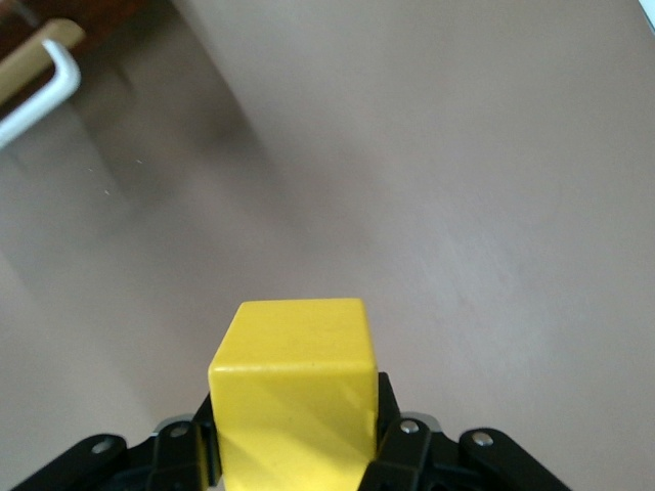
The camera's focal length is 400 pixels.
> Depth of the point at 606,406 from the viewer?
42.1 centimetres
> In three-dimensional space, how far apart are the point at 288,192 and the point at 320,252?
7.4 centimetres
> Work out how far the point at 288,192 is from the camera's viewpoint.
43.0 centimetres
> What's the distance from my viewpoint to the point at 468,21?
38.4 centimetres
